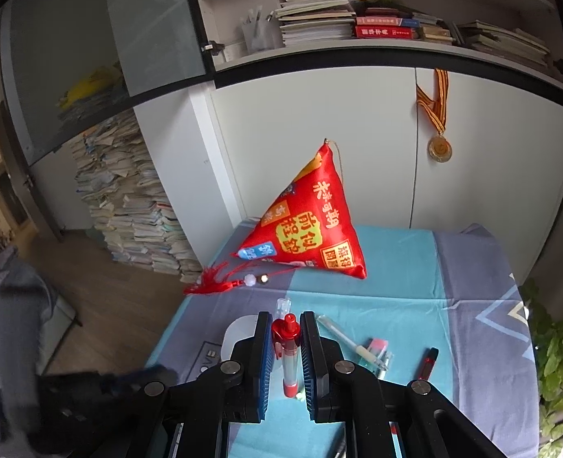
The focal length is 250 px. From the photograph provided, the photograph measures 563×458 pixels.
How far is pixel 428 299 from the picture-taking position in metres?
0.32

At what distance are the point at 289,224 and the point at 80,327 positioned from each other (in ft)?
4.99

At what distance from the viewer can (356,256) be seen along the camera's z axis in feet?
1.22

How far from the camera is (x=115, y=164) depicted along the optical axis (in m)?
0.93

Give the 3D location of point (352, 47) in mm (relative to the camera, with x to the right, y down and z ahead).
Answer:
(159, -425, 452)

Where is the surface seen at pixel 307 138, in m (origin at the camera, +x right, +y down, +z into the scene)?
(0.065, -0.233, 0.617)

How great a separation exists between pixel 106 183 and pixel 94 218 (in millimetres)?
424

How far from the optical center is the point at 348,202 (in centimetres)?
69.3

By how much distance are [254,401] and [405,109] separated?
0.62 m

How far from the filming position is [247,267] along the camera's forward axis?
454 millimetres

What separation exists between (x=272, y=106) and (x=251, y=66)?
12.9 centimetres

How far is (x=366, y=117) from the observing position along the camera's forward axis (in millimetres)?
536

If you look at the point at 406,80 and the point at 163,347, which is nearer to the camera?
the point at 163,347

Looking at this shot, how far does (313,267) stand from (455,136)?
18.75 inches

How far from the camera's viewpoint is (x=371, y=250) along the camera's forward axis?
16.91 inches

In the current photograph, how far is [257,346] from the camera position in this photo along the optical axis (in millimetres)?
87

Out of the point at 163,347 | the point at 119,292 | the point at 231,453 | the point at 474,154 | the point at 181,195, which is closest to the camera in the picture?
the point at 231,453

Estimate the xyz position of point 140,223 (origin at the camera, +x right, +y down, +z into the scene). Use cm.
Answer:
(-71.1, -4.1, 112.6)

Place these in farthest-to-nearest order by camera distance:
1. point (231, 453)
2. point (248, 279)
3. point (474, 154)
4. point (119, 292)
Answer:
point (119, 292)
point (474, 154)
point (248, 279)
point (231, 453)

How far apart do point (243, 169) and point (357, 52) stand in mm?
460

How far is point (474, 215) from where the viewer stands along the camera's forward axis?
0.57 metres

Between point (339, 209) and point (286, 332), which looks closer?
point (286, 332)
